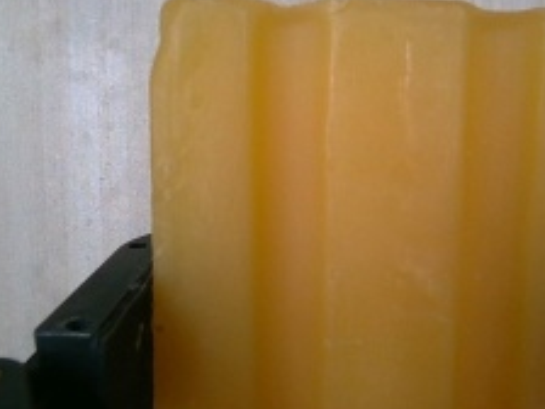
viewer distance to the orange block located at (x=390, y=247) (millimetres) = 72
distance from camera to the spot at (x=429, y=37) (millimetres) = 71
depth to the spot at (x=186, y=327) (millimetres) = 78
3D distance between the spot at (x=259, y=203) and the orange block located at (x=390, y=247) (millimetres) = 20
point-to-point distance the spot at (x=205, y=66)–the spot at (x=186, y=327) (millimetres) = 37
distance camera to the spot at (x=521, y=325) (millimetres) = 73
viewer distance to the spot at (x=225, y=120) (millimetres) = 75
